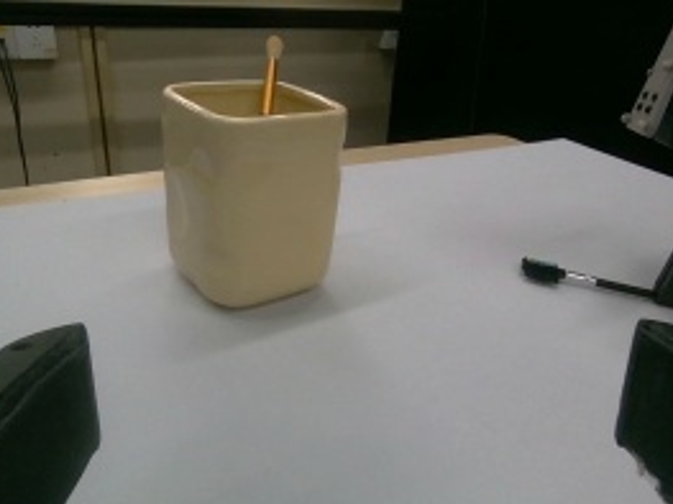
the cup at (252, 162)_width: 94 mm.
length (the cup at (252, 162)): 135 mm.
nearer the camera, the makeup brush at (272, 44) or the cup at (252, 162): The cup.
